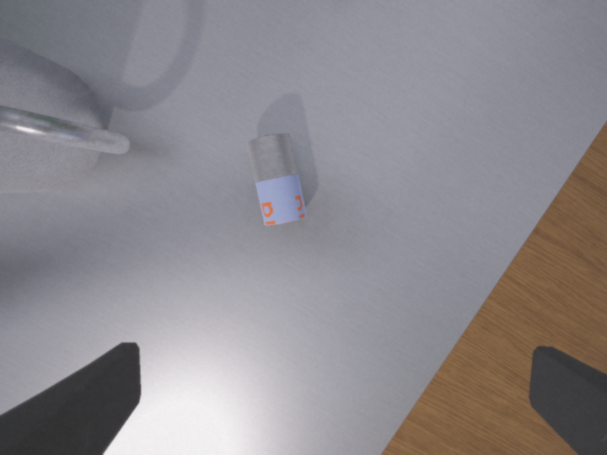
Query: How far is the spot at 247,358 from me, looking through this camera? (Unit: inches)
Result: About 9.8 inches
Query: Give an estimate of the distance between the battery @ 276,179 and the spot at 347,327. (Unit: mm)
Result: About 110 millimetres
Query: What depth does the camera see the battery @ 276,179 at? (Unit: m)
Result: About 0.209 metres
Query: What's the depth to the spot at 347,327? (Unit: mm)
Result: About 247 millimetres
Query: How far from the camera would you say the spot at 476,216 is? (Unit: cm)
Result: About 23.9 centimetres
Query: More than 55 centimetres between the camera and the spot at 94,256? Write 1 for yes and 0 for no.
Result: 0
